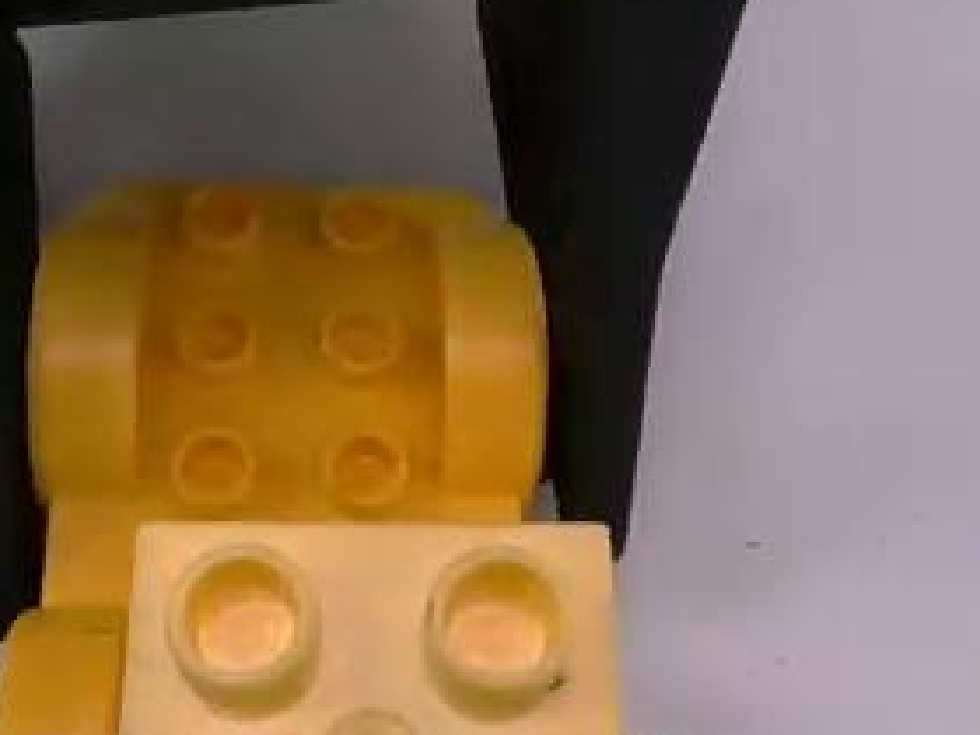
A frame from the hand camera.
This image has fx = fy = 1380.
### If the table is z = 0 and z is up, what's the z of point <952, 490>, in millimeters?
0 mm

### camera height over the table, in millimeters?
160 mm

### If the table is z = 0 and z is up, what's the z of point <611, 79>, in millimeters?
61 mm

